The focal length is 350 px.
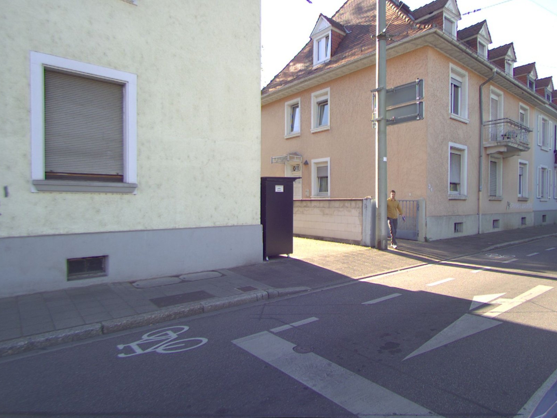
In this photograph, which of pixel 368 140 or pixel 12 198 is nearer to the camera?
pixel 12 198

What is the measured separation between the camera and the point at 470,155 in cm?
1490

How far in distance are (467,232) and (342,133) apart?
6979 millimetres

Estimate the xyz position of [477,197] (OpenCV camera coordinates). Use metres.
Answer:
(9.11, -0.51, 15.41)

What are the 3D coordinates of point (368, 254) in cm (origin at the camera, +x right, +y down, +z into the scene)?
(247, 119, 929)

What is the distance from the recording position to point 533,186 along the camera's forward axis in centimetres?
2020

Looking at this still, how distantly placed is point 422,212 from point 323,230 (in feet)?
12.5

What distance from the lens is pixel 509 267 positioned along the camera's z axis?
801 centimetres

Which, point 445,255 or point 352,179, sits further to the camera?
point 352,179

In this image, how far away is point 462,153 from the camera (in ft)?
48.6

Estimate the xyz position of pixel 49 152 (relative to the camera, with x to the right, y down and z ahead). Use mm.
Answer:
(-3699, -877, 5762)

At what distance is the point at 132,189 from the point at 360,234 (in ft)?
23.4

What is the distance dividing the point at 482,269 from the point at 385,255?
2360 millimetres

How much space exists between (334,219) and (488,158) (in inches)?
373

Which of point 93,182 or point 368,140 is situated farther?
point 368,140

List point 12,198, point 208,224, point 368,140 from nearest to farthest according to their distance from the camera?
1. point 12,198
2. point 208,224
3. point 368,140

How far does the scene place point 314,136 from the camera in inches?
690

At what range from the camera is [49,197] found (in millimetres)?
5668

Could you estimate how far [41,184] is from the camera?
5499 mm

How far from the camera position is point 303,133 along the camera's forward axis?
59.9 feet

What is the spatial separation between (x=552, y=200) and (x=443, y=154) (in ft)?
50.3

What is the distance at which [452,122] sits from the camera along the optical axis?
1379 cm

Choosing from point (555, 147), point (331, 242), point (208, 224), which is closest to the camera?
point (208, 224)
